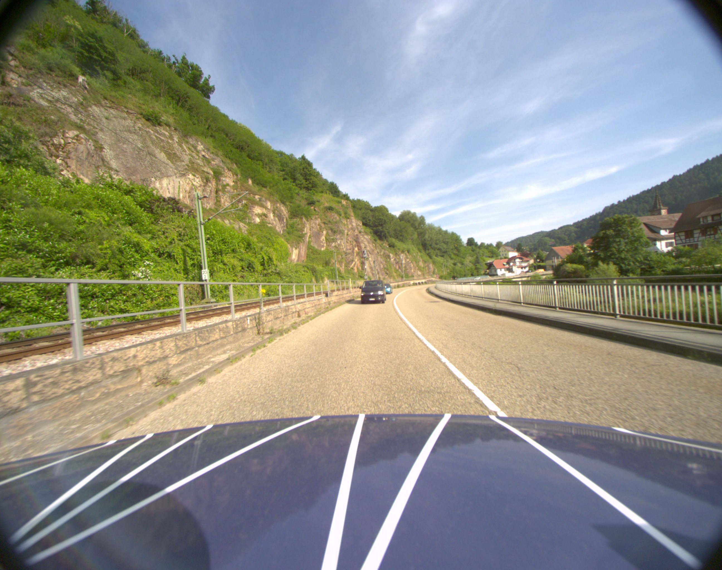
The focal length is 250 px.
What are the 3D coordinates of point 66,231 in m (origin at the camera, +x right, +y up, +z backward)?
(-14.69, 2.78, -12.60)

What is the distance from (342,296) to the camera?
23.7 meters

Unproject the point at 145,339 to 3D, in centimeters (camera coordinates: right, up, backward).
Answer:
(-615, -145, -719)

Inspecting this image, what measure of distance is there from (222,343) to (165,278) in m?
13.1

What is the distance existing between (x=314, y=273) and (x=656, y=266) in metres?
55.7

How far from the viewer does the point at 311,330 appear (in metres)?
9.64

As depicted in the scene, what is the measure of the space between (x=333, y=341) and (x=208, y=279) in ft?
41.0

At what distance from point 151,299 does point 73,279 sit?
2689 millimetres

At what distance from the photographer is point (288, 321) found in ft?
35.9

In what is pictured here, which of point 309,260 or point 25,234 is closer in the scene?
point 25,234

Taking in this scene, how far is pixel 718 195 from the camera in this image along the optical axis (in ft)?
165

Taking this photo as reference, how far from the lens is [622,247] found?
146 ft

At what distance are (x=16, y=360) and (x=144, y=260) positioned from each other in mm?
13515

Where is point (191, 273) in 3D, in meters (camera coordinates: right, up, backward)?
(-11.03, 0.94, -16.35)

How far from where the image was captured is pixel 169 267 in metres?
17.6

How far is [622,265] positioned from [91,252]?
2664 inches

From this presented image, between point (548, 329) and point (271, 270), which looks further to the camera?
point (271, 270)

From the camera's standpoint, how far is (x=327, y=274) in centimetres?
4689

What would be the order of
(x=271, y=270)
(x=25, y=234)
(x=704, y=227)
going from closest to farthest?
(x=25, y=234), (x=271, y=270), (x=704, y=227)

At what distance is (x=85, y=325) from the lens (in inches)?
376

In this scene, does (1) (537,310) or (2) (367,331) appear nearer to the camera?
(2) (367,331)

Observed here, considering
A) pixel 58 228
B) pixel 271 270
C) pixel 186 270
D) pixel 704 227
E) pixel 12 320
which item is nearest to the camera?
pixel 12 320

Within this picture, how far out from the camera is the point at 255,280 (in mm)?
23214
